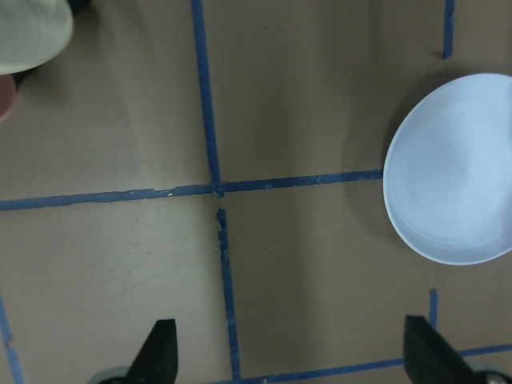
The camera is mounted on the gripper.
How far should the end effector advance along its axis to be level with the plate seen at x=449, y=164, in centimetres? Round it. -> Approx. 25 cm.
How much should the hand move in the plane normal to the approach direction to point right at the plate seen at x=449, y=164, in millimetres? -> 193 mm right, 61 mm up.
